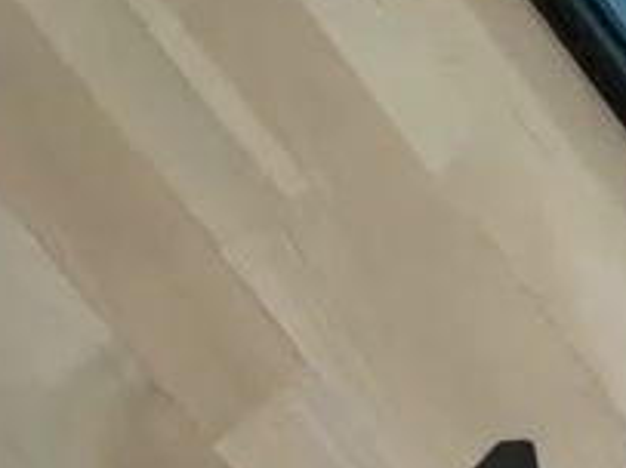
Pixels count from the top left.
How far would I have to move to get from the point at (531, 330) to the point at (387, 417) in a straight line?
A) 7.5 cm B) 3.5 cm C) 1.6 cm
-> A) 7.5 cm
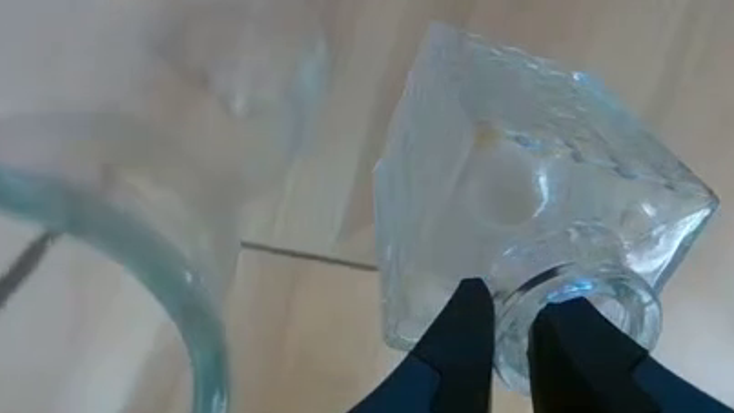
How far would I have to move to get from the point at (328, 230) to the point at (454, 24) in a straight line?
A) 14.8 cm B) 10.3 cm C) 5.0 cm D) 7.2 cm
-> B) 10.3 cm
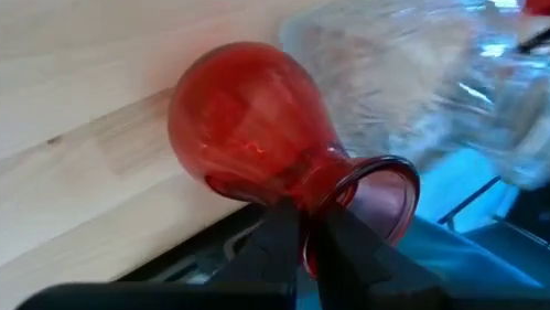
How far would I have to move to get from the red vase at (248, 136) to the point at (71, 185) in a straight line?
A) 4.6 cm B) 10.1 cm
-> B) 10.1 cm
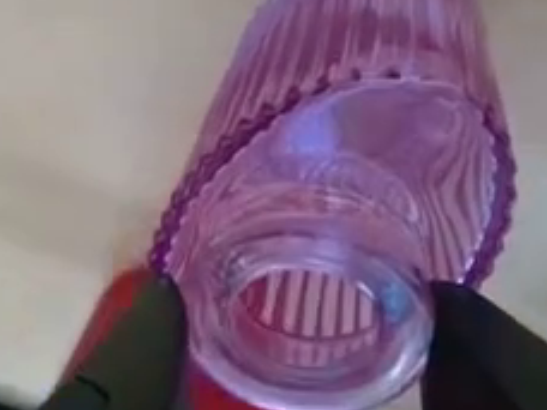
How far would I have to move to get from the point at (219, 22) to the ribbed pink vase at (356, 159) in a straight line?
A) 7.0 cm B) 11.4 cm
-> A) 7.0 cm
